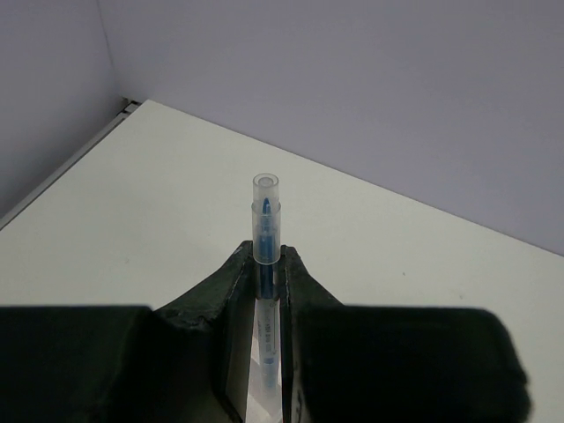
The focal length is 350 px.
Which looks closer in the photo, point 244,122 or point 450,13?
point 450,13

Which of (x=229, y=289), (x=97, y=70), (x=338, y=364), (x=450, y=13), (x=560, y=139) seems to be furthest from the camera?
(x=97, y=70)

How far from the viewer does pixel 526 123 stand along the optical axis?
1.325 feet

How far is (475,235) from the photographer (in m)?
0.53

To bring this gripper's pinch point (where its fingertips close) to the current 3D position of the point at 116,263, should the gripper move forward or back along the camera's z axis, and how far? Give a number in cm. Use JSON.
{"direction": "forward", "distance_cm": 26.4}

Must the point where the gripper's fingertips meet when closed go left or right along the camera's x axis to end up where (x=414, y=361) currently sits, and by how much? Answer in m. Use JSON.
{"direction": "right", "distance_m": 0.018}

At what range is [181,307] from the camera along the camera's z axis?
80 mm

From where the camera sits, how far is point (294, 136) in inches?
21.31

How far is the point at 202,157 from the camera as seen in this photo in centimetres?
53.9

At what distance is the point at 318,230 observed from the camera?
0.49 m

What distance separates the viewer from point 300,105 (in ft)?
1.63

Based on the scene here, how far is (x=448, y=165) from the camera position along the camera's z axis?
48.3 centimetres

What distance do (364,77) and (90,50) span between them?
1.359 ft

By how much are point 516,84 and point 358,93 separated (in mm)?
176

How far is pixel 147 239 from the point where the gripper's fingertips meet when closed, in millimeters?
334

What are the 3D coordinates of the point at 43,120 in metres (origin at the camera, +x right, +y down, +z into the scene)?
(-0.340, -0.135, 0.488)

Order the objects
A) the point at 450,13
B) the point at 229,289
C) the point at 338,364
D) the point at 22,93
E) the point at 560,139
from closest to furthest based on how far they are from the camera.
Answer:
1. the point at 338,364
2. the point at 229,289
3. the point at 450,13
4. the point at 560,139
5. the point at 22,93

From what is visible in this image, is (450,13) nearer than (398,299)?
Yes

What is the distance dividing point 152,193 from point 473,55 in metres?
0.43

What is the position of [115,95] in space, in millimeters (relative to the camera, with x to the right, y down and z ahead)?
(-298, -212, 612)

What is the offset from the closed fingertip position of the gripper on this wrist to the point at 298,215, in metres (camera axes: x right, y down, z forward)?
(0.029, -0.016, 0.351)

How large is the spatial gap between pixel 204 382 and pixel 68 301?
1.287 ft

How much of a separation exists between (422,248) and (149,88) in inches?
19.91

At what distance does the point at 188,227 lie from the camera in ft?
1.51

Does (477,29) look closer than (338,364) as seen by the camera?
No

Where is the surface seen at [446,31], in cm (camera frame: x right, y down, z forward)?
(17.4, -19.5, 36.4)

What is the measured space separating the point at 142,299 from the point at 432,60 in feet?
1.40
